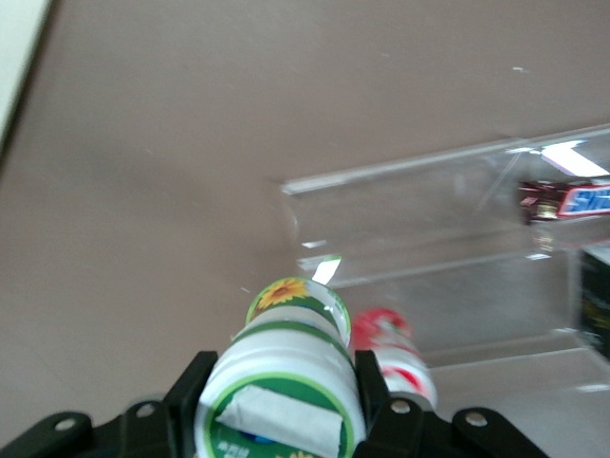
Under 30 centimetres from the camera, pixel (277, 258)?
no
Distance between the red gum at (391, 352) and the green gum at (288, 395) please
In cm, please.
16.8 centimetres
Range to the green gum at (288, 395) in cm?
12.2 centimetres
